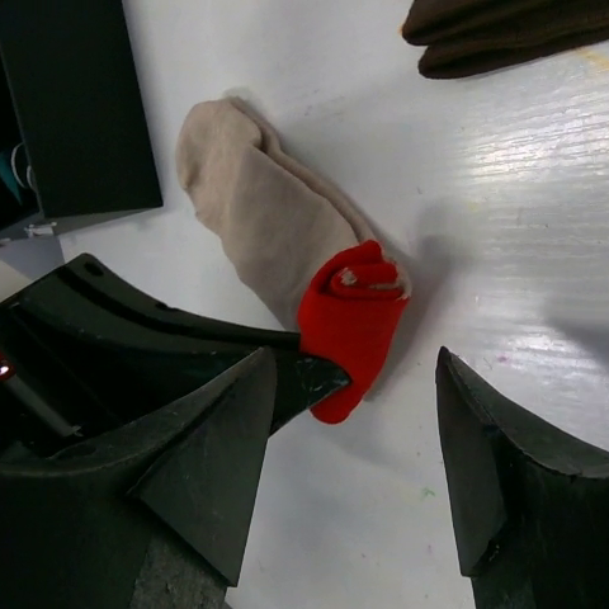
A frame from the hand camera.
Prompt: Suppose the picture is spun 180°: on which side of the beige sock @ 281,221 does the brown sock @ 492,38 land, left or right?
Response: left

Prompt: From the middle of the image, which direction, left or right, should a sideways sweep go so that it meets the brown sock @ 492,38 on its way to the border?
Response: right

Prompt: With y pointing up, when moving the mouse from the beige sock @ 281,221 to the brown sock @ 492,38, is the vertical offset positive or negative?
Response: positive

